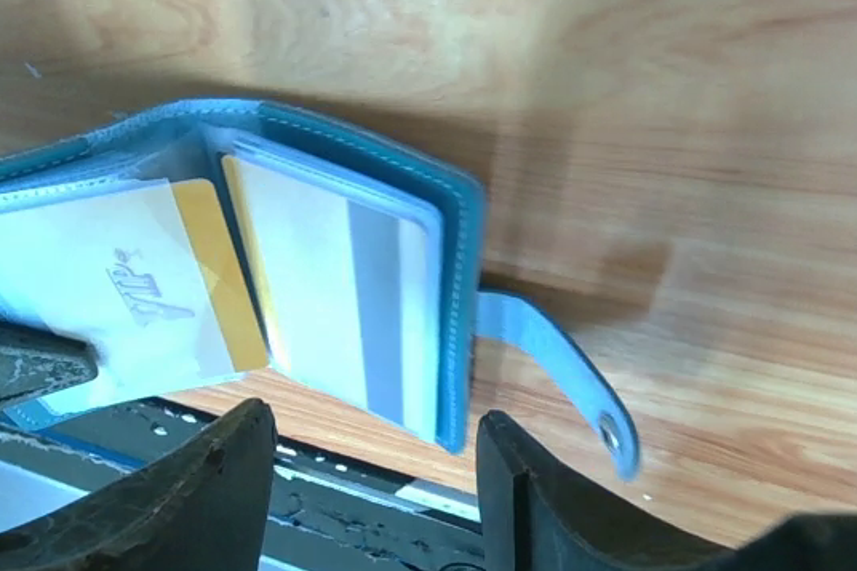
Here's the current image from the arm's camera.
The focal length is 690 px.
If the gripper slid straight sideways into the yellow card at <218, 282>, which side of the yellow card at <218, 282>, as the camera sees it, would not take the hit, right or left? Left
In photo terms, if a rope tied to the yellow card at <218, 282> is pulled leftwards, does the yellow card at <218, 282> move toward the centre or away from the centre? Away from the centre
